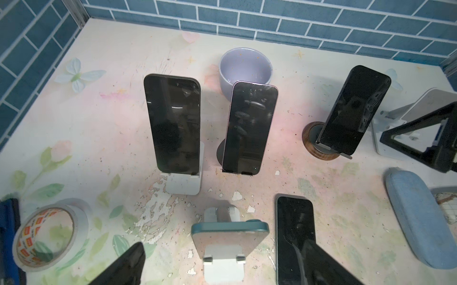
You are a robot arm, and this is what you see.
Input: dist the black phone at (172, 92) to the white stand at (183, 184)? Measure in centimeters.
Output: 16.9 cm
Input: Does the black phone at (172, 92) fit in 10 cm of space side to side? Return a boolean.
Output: true
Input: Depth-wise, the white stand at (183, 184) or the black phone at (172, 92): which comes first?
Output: the black phone
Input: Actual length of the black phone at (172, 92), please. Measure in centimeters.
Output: 14.4 cm
